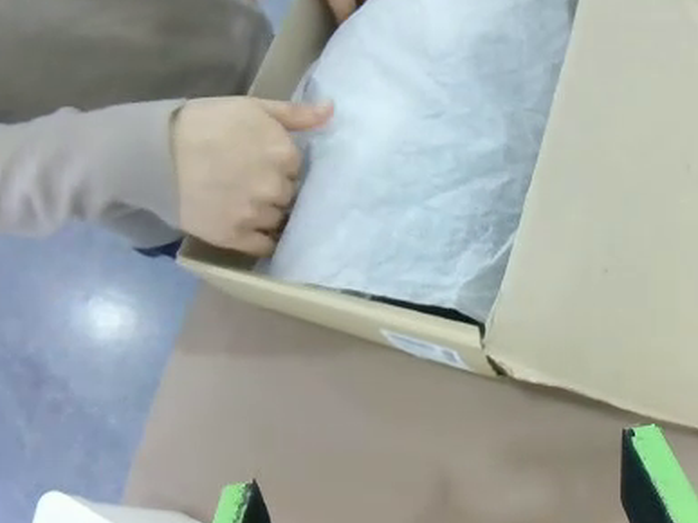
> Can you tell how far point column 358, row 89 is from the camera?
455 mm
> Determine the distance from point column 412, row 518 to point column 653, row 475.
363 mm
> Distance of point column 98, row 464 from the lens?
1721 mm
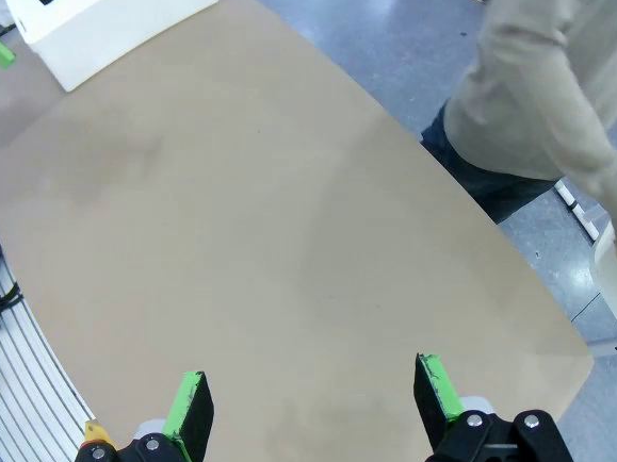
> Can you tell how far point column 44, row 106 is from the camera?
541 mm
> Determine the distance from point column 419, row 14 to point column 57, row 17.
2136 mm
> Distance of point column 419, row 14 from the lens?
2091 mm
